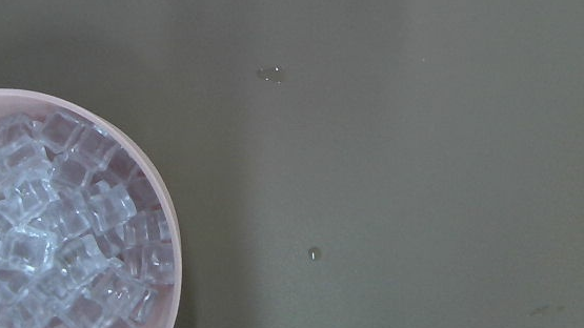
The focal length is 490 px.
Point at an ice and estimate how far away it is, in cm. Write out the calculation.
Location: (157, 254)
Edges: (158, 244), (158, 283)
Size in the image = 283 - 244 = 39 px
Real size ≈ 2.4 cm
Distance = focal length · real size / size in the image = 490 · 2.4 / 39 = 30.2 cm
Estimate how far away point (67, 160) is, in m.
0.309
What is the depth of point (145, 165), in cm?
26.9
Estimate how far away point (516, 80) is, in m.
0.349
